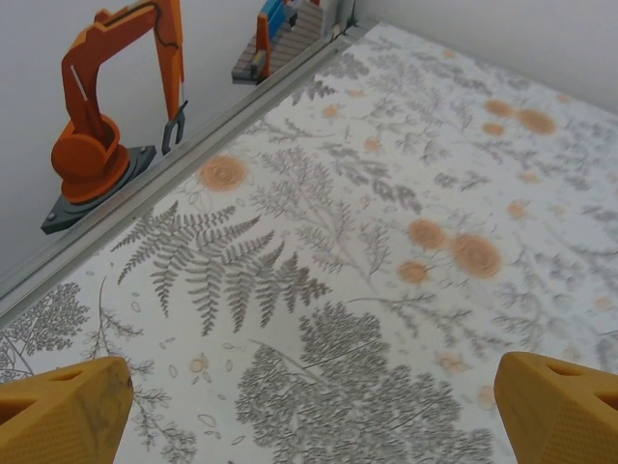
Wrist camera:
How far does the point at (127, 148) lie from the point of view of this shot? 0.343 metres
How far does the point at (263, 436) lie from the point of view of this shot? 0.216 metres
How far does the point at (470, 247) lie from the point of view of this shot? 0.302 metres
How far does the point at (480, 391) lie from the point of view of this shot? 0.239 metres
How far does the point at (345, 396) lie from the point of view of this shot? 0.231 metres
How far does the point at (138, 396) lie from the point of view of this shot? 0.223 metres
